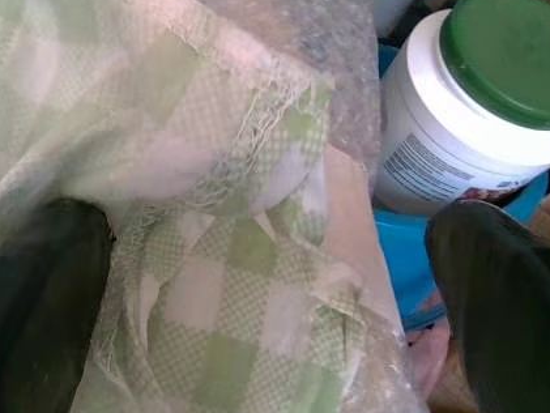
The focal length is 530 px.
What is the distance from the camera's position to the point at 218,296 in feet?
0.330

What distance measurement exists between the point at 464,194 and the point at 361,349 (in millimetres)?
306

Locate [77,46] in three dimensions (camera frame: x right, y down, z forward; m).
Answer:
(-0.037, -0.030, 0.094)

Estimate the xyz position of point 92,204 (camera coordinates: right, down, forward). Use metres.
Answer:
(-0.030, 0.000, 0.084)

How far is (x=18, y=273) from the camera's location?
0.066 meters

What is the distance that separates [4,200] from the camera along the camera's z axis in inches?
3.13

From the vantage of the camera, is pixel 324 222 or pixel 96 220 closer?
pixel 96 220

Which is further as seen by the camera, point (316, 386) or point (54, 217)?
point (316, 386)

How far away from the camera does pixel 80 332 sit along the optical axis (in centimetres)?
7.7

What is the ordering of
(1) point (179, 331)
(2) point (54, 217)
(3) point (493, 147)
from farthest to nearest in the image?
(3) point (493, 147), (1) point (179, 331), (2) point (54, 217)

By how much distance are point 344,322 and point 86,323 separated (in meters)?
0.049

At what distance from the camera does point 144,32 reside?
0.088m

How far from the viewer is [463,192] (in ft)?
1.264

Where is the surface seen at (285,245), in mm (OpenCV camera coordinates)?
(2, 7, 104)

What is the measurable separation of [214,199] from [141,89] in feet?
0.075

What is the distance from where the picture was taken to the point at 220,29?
3.31 inches

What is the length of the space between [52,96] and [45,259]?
0.122ft

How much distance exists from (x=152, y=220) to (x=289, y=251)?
0.091 feet

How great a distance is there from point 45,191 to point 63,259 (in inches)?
0.64

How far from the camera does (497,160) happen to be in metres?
0.353

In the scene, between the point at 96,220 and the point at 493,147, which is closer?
the point at 96,220

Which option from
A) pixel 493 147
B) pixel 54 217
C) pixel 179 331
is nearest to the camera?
pixel 54 217

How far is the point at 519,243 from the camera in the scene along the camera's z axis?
8.2cm
